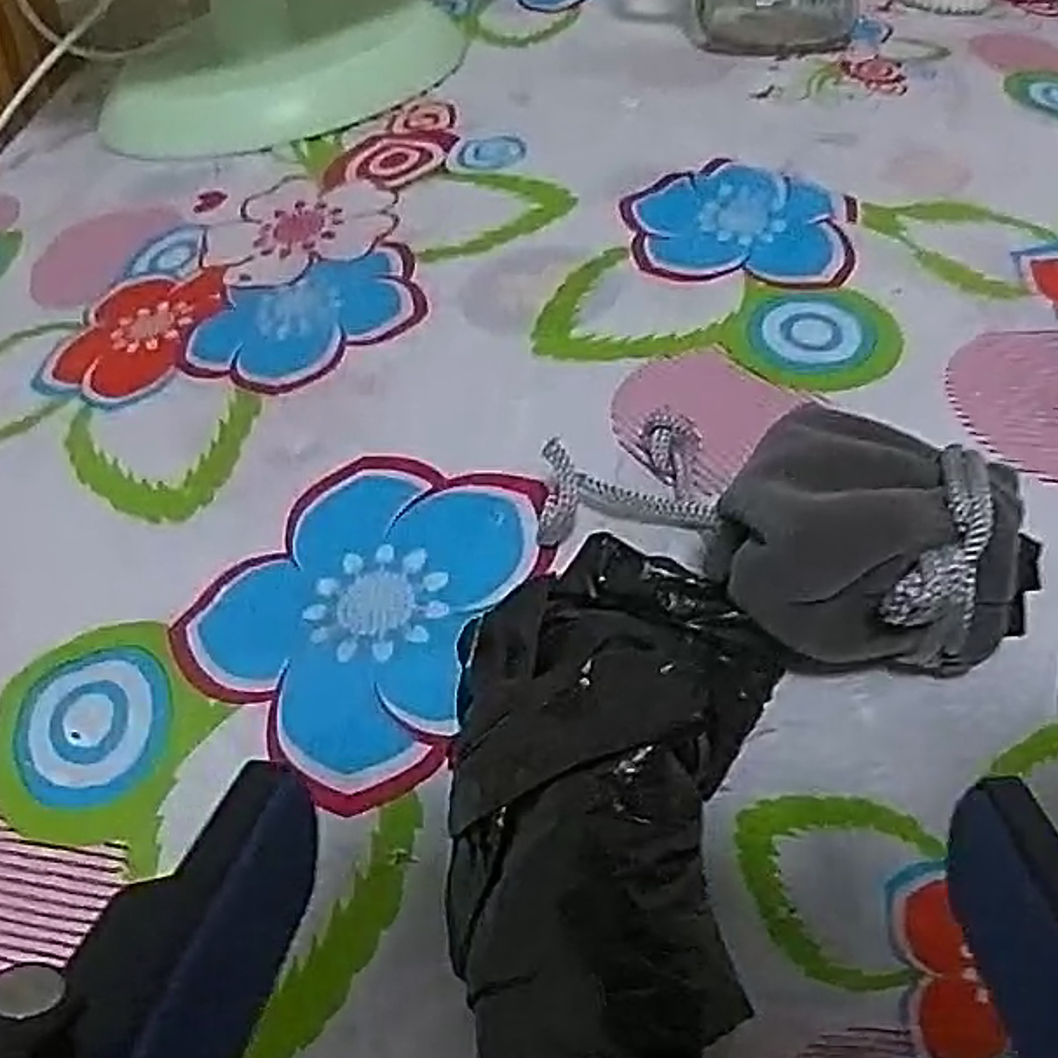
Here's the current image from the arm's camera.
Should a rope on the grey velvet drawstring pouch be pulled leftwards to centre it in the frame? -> yes
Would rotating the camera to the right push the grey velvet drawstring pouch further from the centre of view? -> no
